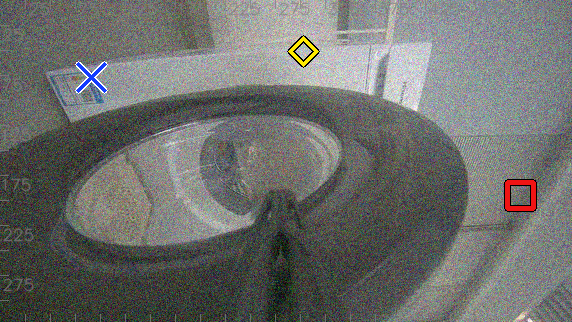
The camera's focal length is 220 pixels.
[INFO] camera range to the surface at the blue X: 44 cm.
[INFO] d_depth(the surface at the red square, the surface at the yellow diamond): 73 cm.
